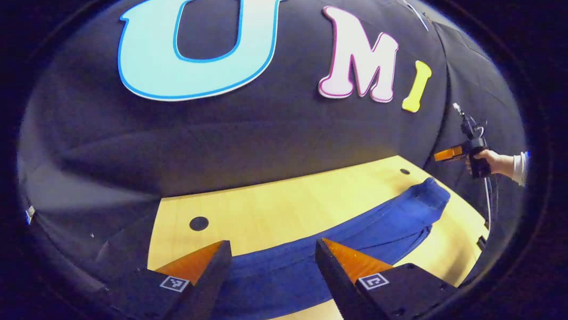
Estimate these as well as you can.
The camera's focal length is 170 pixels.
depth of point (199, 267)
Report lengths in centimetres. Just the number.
8.3
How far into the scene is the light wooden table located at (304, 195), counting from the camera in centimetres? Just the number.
50.3
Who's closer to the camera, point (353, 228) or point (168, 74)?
point (168, 74)
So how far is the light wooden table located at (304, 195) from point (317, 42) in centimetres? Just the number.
46.4
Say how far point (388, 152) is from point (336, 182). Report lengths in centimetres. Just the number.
36.2
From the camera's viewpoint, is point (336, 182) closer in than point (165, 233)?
No.
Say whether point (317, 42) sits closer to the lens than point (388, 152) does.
Yes.
